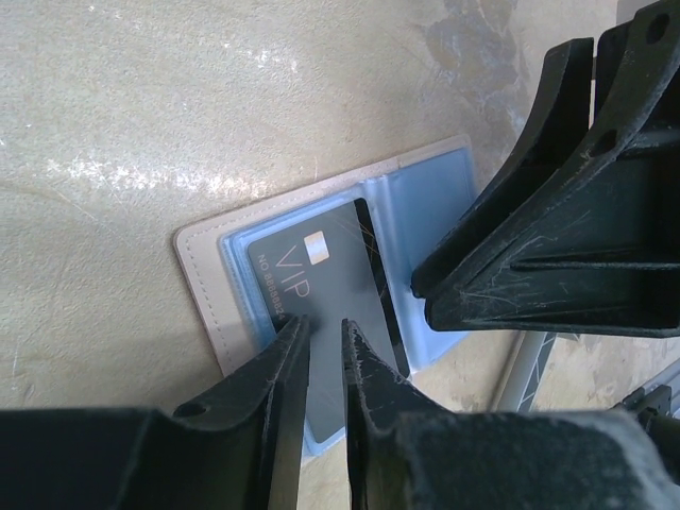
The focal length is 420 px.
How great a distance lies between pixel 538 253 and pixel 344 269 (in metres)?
0.074

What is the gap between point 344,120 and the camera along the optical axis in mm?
168

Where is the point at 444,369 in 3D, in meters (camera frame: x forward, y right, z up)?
(0.225, 0.053, -0.060)

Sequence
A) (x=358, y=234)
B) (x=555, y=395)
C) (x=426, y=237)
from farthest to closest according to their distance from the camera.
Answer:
(x=555, y=395) > (x=426, y=237) > (x=358, y=234)

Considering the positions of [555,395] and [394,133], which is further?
[555,395]

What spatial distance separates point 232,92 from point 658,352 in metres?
0.565

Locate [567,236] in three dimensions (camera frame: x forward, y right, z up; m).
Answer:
(0.140, 0.075, 0.007)

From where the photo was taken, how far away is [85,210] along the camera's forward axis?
11.4cm

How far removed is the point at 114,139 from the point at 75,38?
0.027 metres

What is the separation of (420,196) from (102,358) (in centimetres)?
14.4

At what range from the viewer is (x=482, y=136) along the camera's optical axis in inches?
9.01

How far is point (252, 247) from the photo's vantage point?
14.6 cm

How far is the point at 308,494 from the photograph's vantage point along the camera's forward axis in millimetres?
174

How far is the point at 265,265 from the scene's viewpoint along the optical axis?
15.0 cm

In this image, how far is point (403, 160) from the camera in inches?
7.49

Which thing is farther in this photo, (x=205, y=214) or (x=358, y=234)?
(x=358, y=234)

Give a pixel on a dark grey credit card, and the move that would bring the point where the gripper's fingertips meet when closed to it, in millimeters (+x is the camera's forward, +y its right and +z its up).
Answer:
[330,276], offset (21, 2, 17)

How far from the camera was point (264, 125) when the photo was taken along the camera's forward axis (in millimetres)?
146
